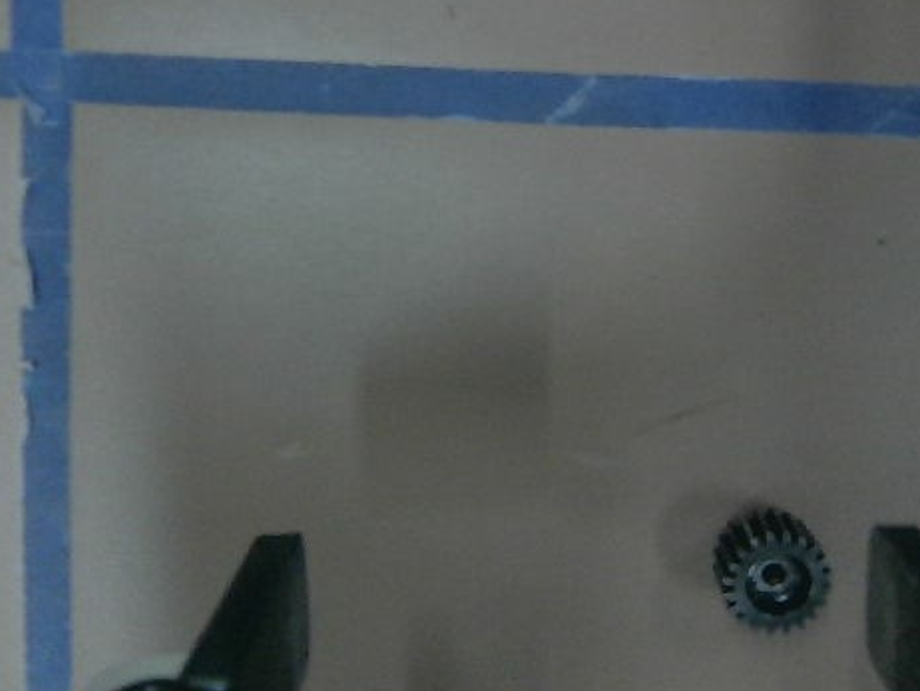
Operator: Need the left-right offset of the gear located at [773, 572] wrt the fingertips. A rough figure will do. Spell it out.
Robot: Right forty-one millimetres
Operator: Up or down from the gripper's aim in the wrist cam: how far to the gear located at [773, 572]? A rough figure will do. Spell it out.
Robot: Down eighteen millimetres
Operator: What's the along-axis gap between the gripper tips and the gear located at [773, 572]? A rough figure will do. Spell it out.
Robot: Twenty-seven millimetres
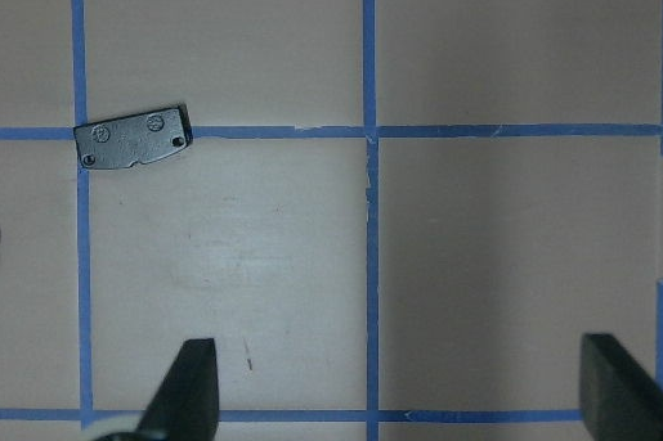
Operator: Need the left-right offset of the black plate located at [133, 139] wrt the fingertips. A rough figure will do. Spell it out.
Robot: Left one hundred ninety millimetres
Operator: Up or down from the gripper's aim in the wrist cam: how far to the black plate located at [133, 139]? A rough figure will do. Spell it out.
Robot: Up seventeen millimetres
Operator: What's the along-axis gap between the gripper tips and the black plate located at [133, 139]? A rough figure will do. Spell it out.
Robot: Three hundred twenty-seven millimetres
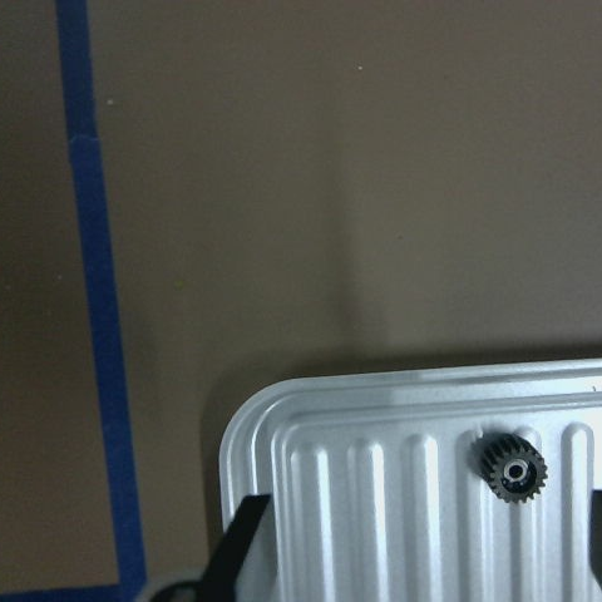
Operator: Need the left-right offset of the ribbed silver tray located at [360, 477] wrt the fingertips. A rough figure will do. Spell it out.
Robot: Left twenty-one millimetres
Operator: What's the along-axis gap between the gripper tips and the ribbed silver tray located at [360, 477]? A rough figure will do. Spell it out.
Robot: Fifty-three millimetres
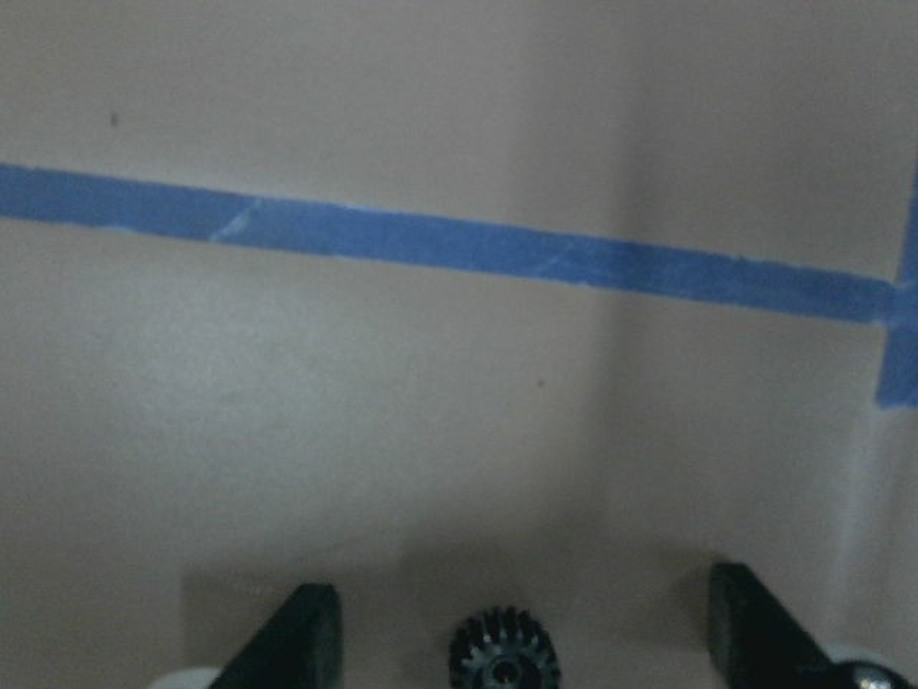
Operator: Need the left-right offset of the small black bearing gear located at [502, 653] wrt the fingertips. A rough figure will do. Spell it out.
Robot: Left four millimetres
